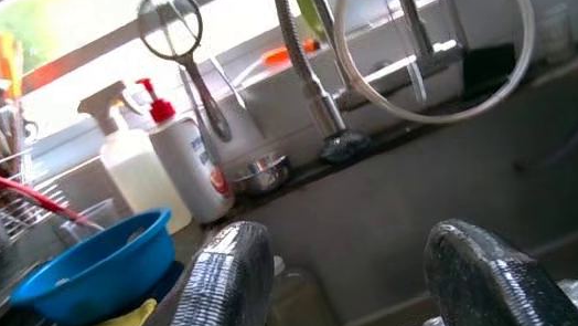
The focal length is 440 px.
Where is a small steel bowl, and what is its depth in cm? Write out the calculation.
Position in the image: (266, 174)
Endpoints: (234, 190), (289, 162)
Size in the image = √((289 - 234)² + (190 - 162)²) = 62 px
True size ≈ 8.2 cm
Distance from the camera = focal length · true size / size in the image = 440 · 8.2 / 62 = 58.2 cm
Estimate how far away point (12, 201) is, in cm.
49.8
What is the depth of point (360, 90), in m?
0.523
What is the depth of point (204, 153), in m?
0.552
